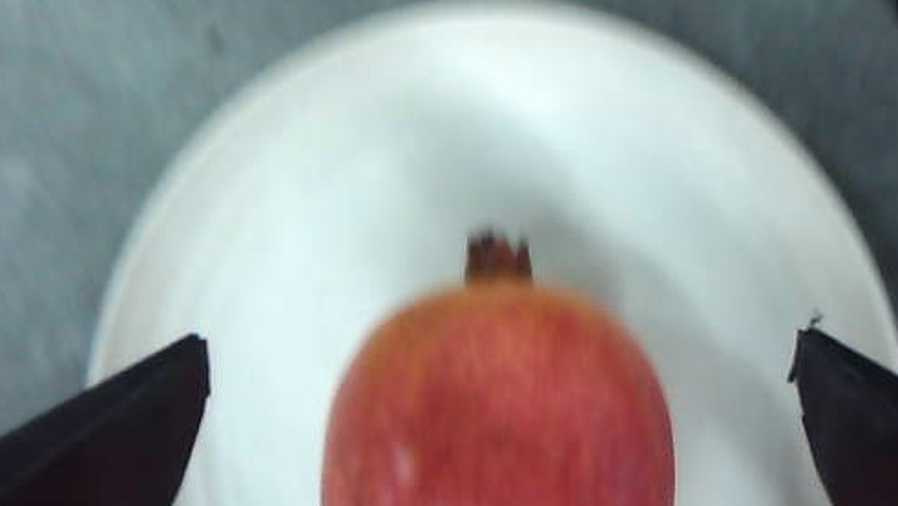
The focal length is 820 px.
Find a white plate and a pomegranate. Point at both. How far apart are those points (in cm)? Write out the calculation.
White plate: at (553, 123), depth ≈ 23.4 cm
Pomegranate: at (501, 442), depth ≈ 14.5 cm
Offset in the image plane ≈ 6.2 cm
Depth offset = 23.4 - 14.5 = 8.9 cm
Straight-line distance = √(offset in the image plane² + depth offset²) = √(6.2² + 8.9²) = 10.8 cm
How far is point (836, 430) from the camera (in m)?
0.104
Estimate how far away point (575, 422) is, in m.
0.149
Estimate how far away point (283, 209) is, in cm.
23.6
